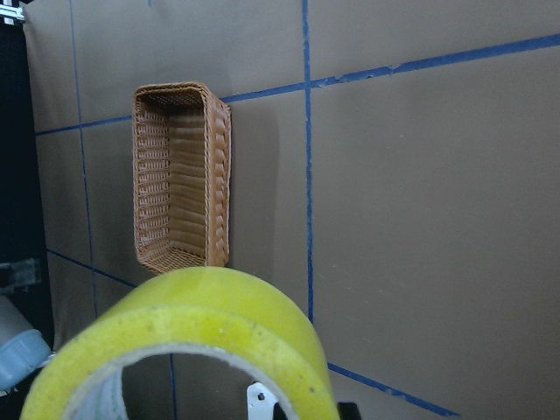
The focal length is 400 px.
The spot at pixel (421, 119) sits 45.0 cm from the camera.
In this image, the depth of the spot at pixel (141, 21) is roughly 83.1 cm.
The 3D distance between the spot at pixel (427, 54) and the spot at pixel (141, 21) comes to 63.3 cm.
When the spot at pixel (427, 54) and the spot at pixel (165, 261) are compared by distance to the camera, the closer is the spot at pixel (427, 54).
